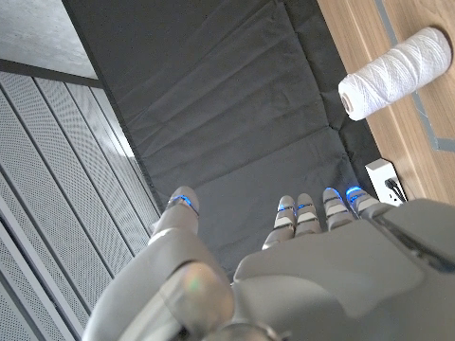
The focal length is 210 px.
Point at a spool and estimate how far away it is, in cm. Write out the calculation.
Position in the image: (394, 70)
Opposite edges: (384, 54), (408, 94)
Size in pixels = √((408 − 384)² + (94 − 54)²) = 47 px
True size ≈ 4.8 cm
Depth = focal length × true size ÷ size in pixels = 210 × 4.8 ÷ 47 = 21.4 cm
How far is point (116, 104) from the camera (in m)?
0.910
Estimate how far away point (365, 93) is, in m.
0.233
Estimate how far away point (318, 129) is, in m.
0.674
